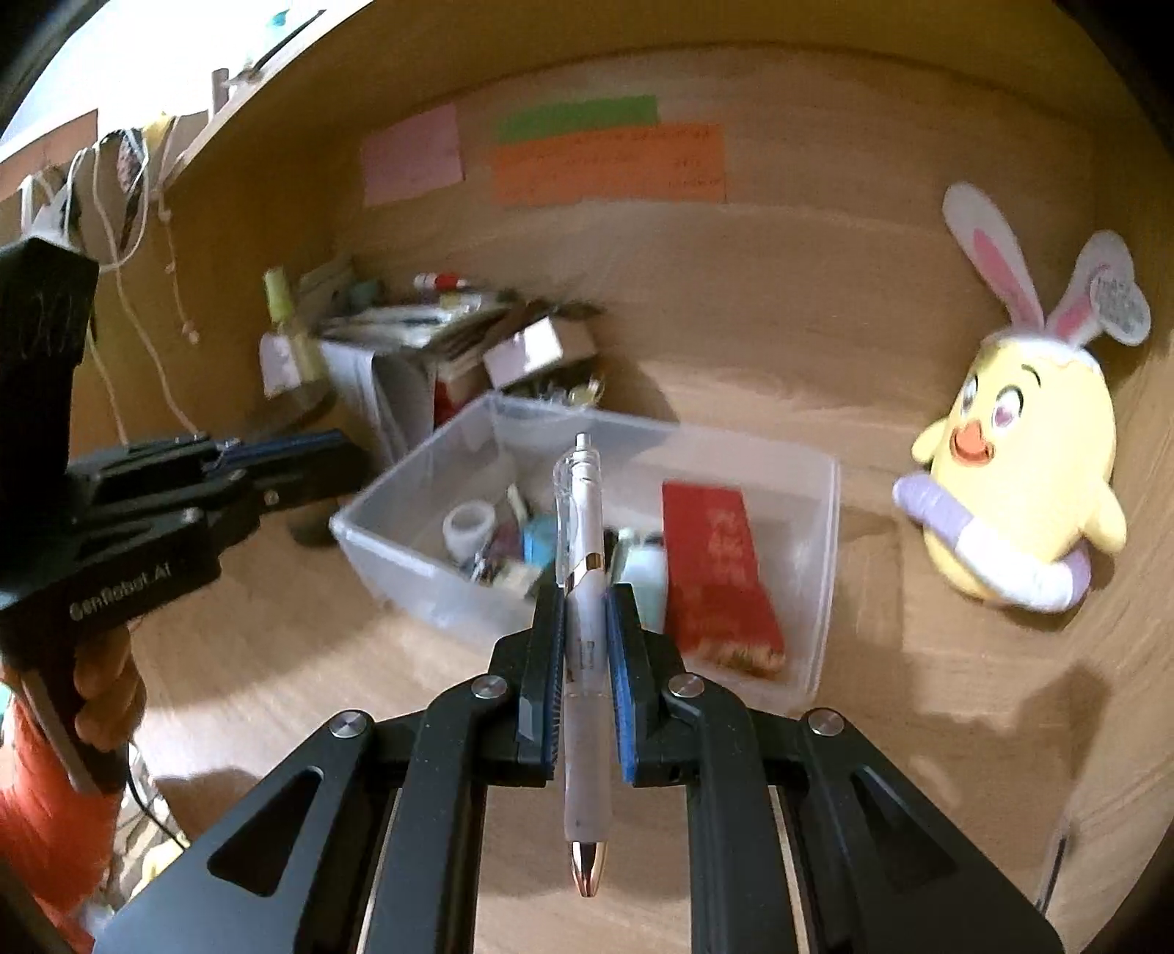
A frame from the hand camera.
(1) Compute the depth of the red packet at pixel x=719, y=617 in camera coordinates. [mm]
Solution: 202mm
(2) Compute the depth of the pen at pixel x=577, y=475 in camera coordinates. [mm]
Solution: 149mm
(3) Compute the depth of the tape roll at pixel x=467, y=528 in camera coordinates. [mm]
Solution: 306mm
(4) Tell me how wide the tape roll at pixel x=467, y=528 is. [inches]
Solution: 1.7in
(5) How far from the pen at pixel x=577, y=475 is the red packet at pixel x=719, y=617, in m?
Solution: 0.108m
